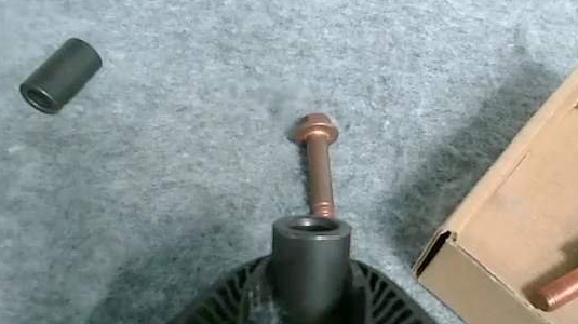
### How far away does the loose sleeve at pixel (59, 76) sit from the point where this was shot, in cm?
20.8

